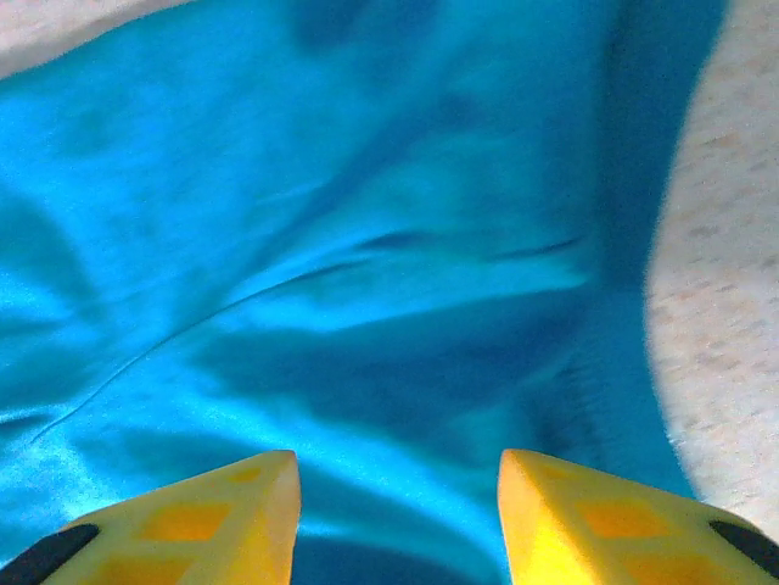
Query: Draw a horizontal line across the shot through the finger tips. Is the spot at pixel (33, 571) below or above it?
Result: In the shot, the spot at pixel (33, 571) is below the finger tips.
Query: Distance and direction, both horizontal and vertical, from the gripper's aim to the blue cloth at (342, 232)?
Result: 1.5 cm to the left and 3.0 cm up in the tool frame.
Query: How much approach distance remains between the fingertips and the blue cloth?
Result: 5.9 cm ahead.
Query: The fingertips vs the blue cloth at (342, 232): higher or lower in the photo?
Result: The fingertips are lower in the photo.
